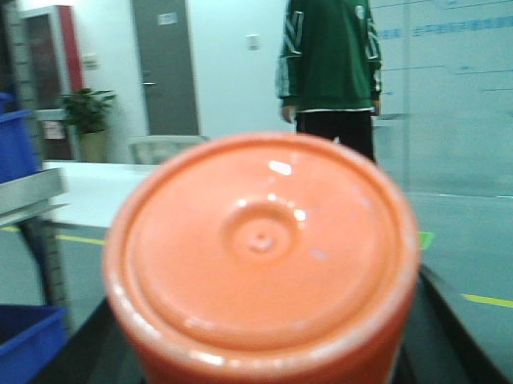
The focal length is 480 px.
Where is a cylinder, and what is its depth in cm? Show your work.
Pixel: (262, 256)
Edge pixels: (104, 275), (416, 275)
Size in pixels = 416 − 104 = 312 px
True size ≈ 5.0 cm
Distance from the camera = focal length × true size ÷ size in pixels = 480 × 5.0 ÷ 312 = 7.7 cm
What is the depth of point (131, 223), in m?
0.08
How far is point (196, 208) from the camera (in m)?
0.09
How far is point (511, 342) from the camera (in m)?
0.08
